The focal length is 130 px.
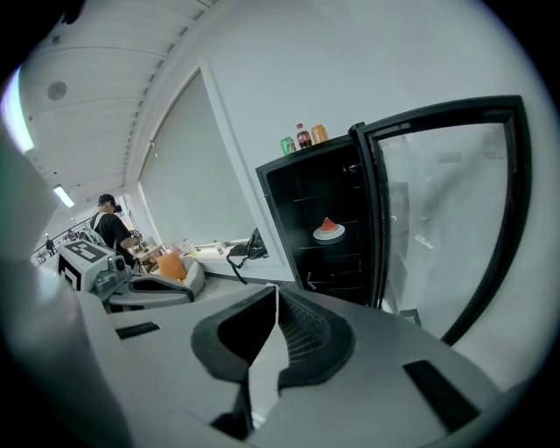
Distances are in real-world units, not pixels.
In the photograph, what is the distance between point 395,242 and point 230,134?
3.758 feet

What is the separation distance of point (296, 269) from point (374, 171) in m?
0.52

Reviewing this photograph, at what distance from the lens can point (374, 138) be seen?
26.7 centimetres

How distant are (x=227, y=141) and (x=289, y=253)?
0.93 m

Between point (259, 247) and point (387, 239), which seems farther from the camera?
point (259, 247)

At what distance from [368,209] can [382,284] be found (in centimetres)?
32.9

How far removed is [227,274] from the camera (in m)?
1.83

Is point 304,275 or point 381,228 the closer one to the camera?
point 381,228

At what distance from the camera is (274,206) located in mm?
530

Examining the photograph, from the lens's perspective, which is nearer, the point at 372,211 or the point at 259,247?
the point at 372,211

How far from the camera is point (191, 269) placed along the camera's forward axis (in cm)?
196.6

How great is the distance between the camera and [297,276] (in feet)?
2.12

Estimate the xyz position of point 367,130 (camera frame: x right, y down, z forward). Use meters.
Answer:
(0.222, -0.236, 0.262)

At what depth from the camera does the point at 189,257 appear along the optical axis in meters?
2.10

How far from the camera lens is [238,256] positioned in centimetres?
145.2

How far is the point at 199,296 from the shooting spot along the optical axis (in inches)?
71.03

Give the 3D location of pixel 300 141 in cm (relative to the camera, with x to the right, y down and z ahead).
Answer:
(10.1, -40.9, 59.6)
